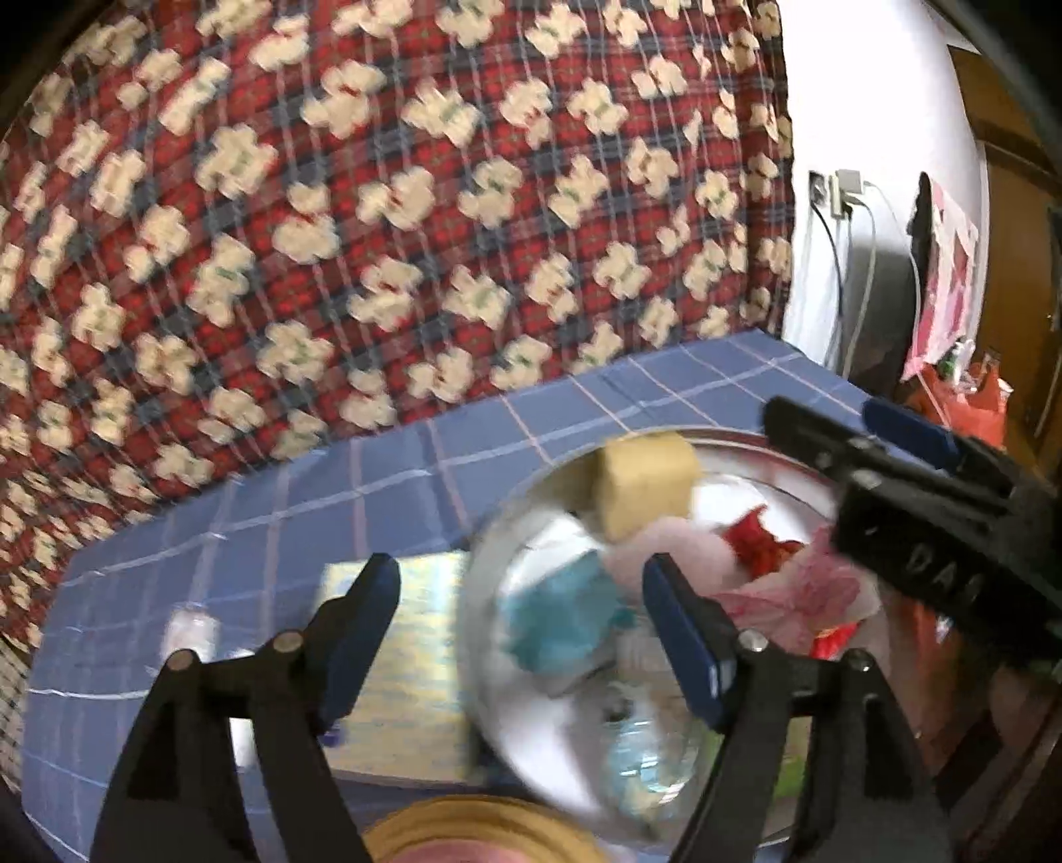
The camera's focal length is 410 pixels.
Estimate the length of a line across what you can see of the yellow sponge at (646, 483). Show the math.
Actual span: about 5.7 cm
Opposite edges: (631, 436), (658, 517)
Apparent span = sqrt((658 - 631)^2 + (517 - 436)^2) = 85 px
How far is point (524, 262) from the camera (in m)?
0.413
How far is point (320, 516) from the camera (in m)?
0.344
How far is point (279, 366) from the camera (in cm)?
35.4
